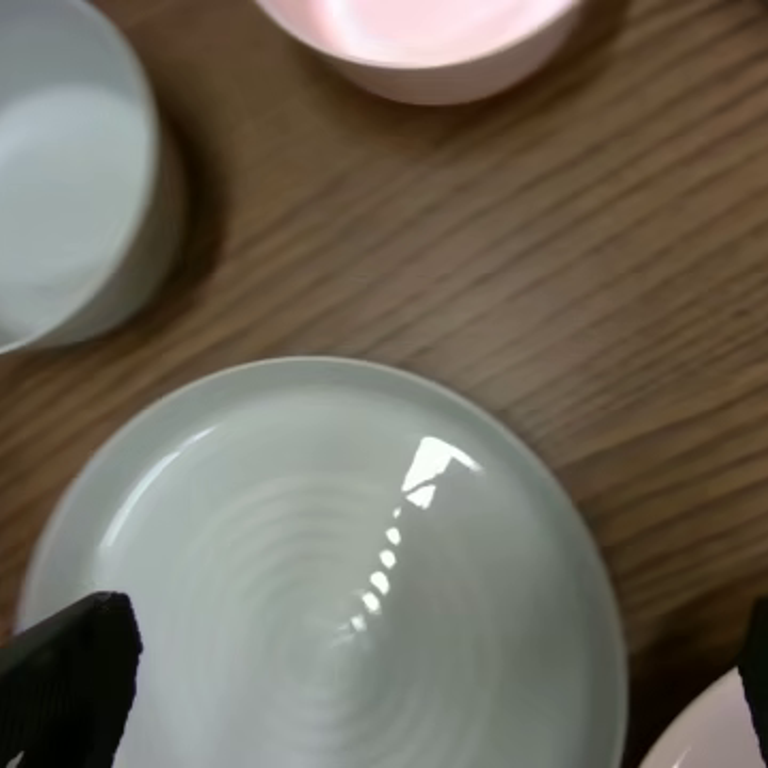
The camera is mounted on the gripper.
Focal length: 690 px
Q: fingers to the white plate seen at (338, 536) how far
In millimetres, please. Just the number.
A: 135
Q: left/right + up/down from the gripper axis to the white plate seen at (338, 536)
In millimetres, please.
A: 30 left; 69 down
